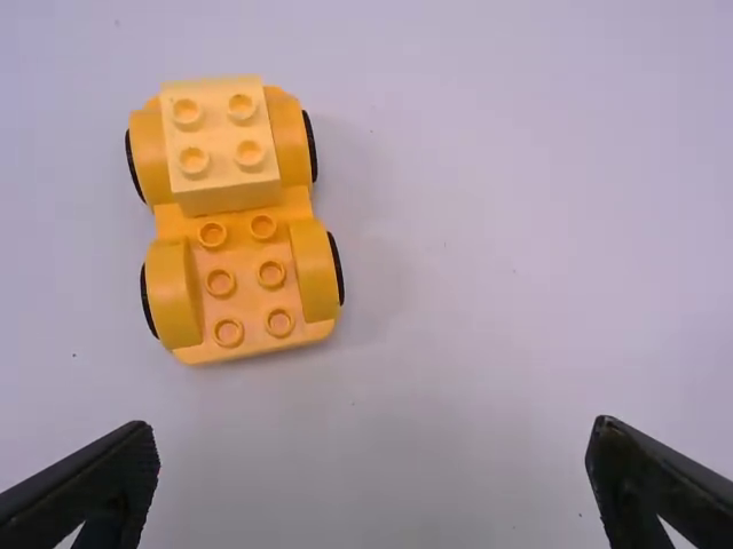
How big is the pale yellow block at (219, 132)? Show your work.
Actual size ≈ 4.2 cm
Edge pixels: (213, 79), (229, 211)
Apparent size = √((229 - 213)² + (211 - 79)²) = 133 px
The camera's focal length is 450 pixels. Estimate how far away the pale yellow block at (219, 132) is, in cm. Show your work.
Depth = focal length · actual size / apparent size = 450 · 4.2 / 133 = 14.2 cm
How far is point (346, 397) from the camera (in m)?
0.16
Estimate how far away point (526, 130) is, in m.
0.20
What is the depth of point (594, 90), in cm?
21.6
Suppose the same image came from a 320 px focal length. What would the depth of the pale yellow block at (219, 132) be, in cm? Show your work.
Depth = focal length · actual size / apparent size = 320 · 4.2 / 133 = 10.1 cm
